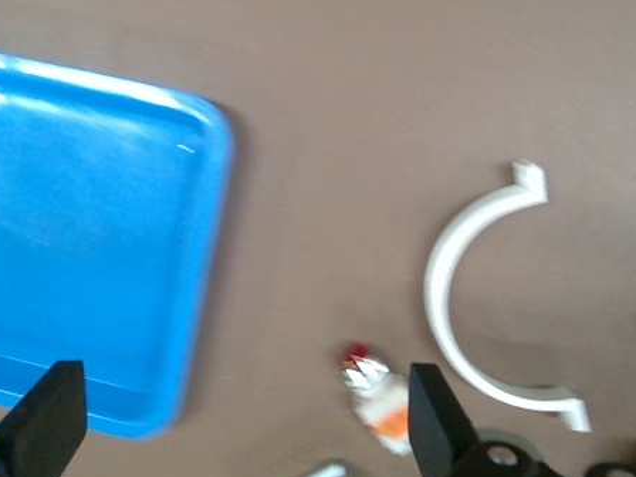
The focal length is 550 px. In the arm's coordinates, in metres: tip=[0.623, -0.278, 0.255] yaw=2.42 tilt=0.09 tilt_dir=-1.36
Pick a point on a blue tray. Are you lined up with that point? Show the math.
Blue tray: at (23, 207)
Going straight down, the gripper lands at: (291, 253)
Error right in the image ≈ -0.213 m
Error up in the image ≈ 0.038 m
Image right, in the arm's axes = (cos(yaw), sin(yaw)) = (cos(2.42), sin(2.42)) = (-0.751, 0.661)
Image up, in the arm's axes = (-sin(yaw), cos(yaw)) = (-0.661, -0.751)
Move = error right · image right + error up · image up = -0.213 · (-0.751, 0.661) + 0.038 · (-0.661, -0.751) = (0.135, -0.169) m
Target = tip + move = (0.623, -0.278) + (0.135, -0.169) = (0.758, -0.447) m
Length of the move = √(0.135² + (-0.169)²) = 0.216 m
Lined up (within 0.02 m)? 0.216 ≥ 0.02, so no
